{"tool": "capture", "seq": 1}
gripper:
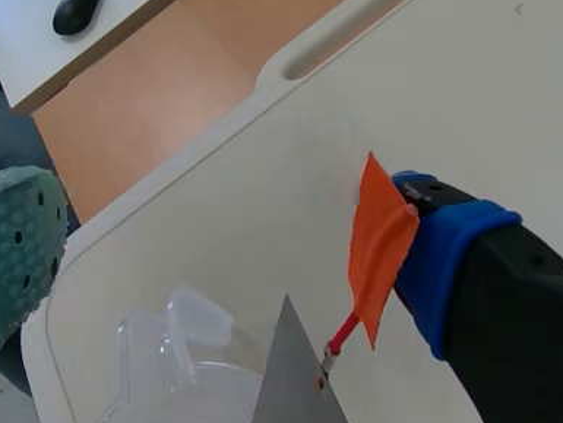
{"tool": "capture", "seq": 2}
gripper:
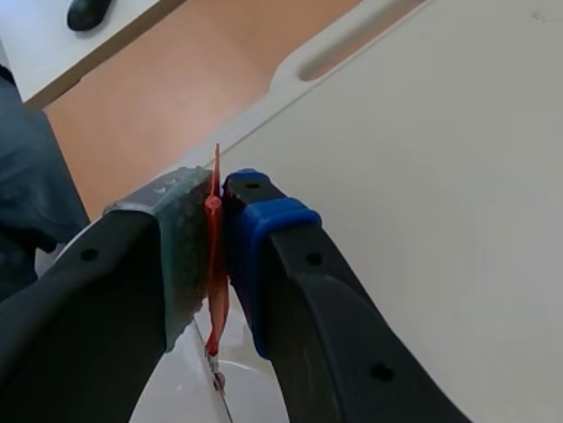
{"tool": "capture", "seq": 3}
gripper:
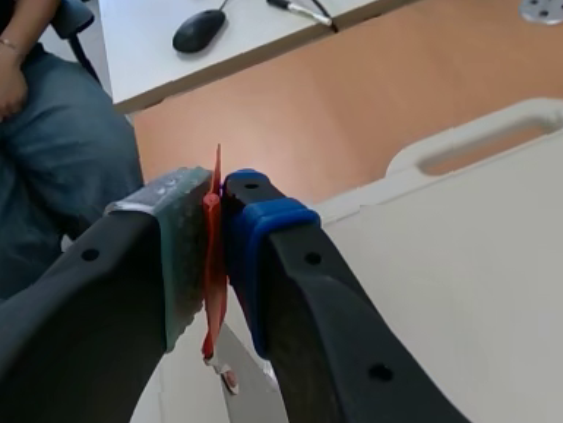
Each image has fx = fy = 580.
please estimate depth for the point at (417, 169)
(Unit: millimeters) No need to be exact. 389
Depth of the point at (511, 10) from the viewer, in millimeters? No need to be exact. 769
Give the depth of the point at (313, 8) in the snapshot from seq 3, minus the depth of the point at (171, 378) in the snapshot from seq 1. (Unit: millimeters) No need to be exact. 568
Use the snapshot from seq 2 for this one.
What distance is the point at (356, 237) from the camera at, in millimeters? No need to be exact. 292
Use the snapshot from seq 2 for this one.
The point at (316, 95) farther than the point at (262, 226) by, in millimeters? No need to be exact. 239
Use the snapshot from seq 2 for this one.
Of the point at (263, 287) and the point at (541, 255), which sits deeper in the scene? point at (541, 255)
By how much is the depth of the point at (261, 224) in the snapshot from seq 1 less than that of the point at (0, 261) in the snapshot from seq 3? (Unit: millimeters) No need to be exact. 750
